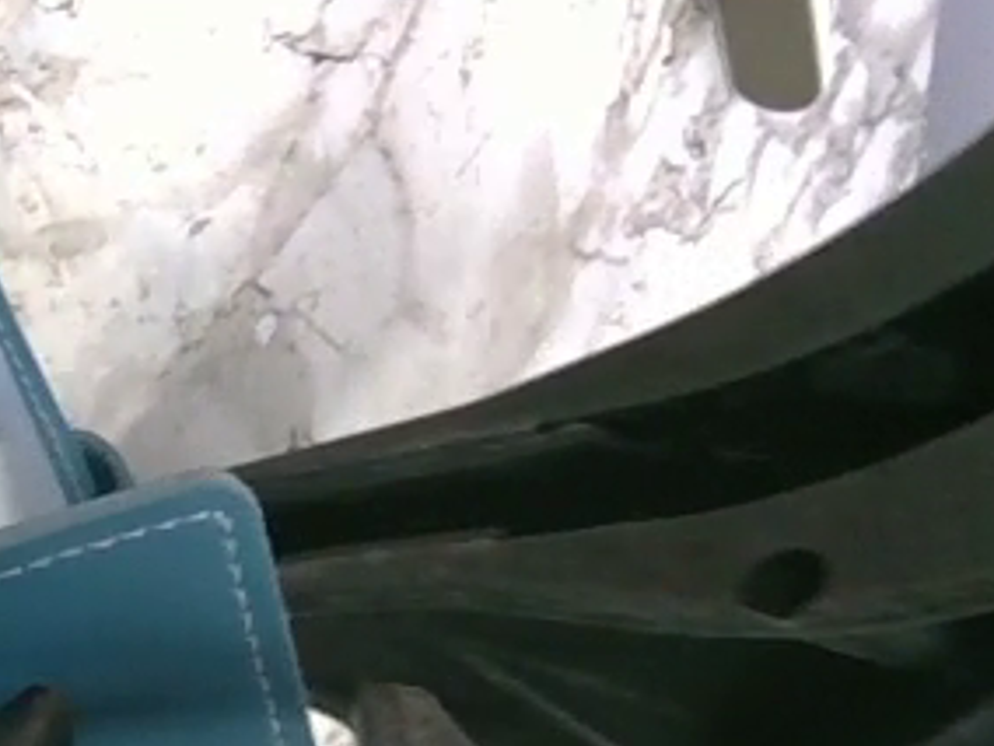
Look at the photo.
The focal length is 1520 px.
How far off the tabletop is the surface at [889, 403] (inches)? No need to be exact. Its height is 4 inches.
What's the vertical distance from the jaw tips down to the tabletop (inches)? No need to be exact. The drop is 2 inches.
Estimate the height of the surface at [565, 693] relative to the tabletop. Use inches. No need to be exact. It's 3 inches up.
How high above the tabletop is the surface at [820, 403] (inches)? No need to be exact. It's 4 inches up.
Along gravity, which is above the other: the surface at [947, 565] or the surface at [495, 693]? It's the surface at [947, 565].
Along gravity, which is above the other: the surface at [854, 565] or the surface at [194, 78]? It's the surface at [854, 565].
